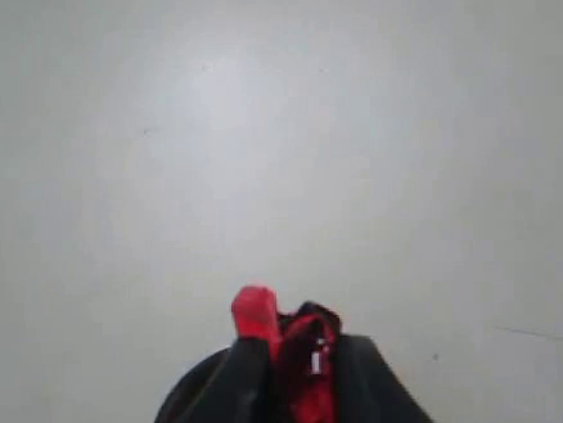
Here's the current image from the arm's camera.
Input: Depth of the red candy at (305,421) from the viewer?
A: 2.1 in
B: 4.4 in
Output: B
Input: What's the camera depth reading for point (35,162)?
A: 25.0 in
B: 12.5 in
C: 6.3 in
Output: B
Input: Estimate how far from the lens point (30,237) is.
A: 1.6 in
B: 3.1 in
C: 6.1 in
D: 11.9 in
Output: D
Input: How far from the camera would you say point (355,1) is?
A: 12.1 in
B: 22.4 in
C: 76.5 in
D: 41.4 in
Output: A
